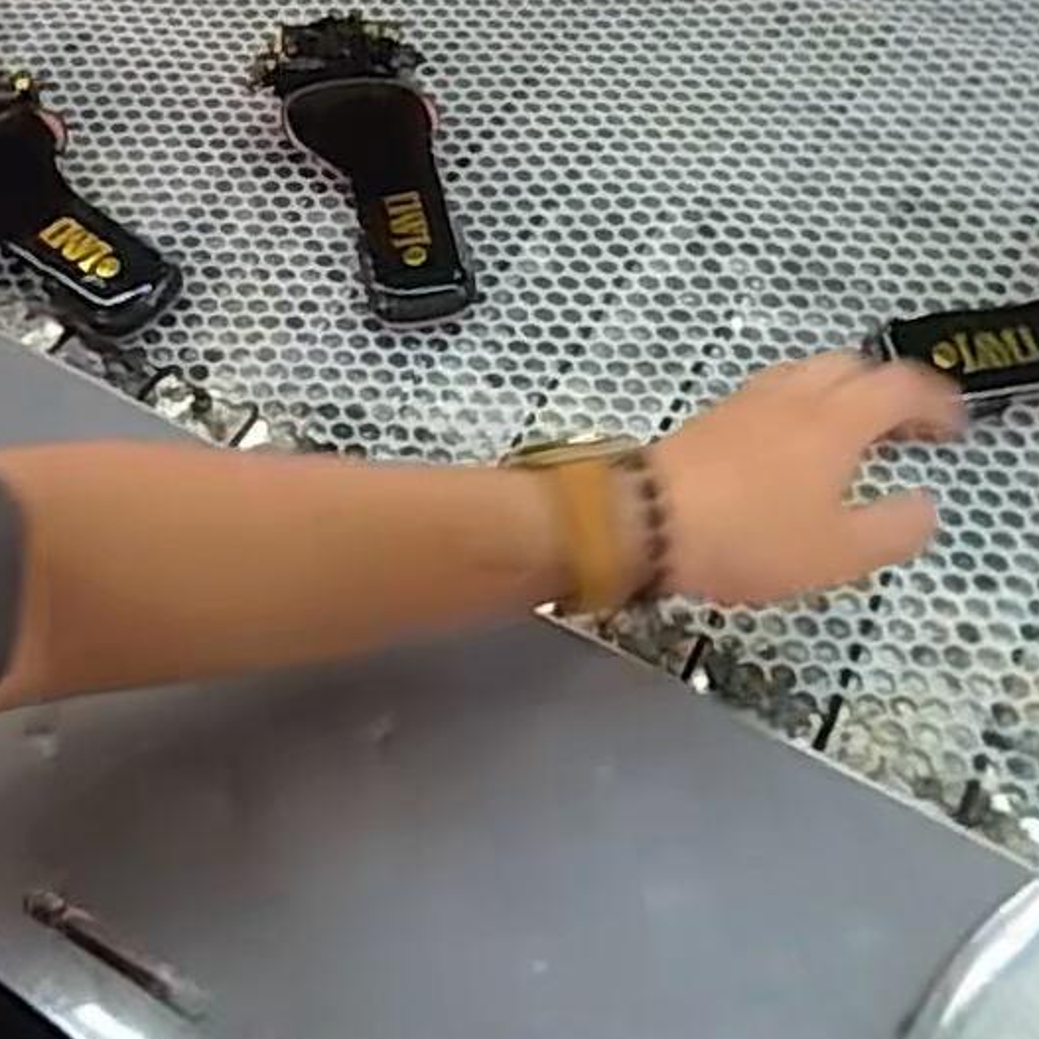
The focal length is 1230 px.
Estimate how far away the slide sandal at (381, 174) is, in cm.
75.5
